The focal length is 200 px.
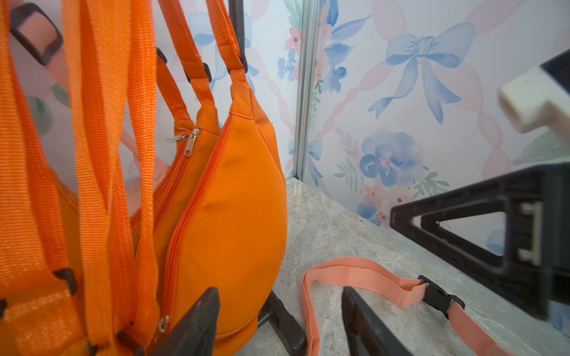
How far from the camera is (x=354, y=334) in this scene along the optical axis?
3.14 inches

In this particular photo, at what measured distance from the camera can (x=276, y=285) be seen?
0.371 meters

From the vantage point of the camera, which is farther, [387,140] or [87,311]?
[387,140]

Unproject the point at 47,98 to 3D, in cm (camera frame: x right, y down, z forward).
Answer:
(-34.8, -11.6, 29.7)

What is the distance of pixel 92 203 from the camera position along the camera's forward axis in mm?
99

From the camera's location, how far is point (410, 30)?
39.4 cm

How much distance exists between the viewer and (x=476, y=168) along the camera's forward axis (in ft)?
1.252

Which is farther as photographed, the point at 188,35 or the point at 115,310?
the point at 188,35

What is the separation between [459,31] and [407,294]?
1.410 feet

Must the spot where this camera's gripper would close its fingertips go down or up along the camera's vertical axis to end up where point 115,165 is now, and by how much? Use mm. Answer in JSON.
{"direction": "up", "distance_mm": 58}

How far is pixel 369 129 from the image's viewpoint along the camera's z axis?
51.7 cm

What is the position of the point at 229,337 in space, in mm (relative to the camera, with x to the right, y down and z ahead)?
(-54, 154, 210)

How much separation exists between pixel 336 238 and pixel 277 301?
208 mm

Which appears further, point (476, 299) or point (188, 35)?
point (476, 299)

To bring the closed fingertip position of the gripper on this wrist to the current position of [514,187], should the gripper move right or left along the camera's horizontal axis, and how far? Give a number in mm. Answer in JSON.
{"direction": "right", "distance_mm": 119}

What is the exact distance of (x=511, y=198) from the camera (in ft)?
0.333

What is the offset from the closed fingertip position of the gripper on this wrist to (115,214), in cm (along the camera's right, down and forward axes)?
(-9.4, -3.3, 1.8)

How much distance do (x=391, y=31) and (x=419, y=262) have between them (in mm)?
463

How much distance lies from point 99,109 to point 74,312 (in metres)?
0.112

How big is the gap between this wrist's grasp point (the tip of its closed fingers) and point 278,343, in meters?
0.265

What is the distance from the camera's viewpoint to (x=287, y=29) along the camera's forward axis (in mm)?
517

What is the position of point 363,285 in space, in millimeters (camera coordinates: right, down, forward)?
(154, 183, 373)

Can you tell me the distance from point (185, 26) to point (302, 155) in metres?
0.544

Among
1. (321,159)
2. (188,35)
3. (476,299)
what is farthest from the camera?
(321,159)

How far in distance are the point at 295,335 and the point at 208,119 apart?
0.303 meters

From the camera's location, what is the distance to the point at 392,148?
0.489 meters

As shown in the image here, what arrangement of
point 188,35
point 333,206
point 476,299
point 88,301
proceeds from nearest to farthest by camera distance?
1. point 88,301
2. point 188,35
3. point 476,299
4. point 333,206
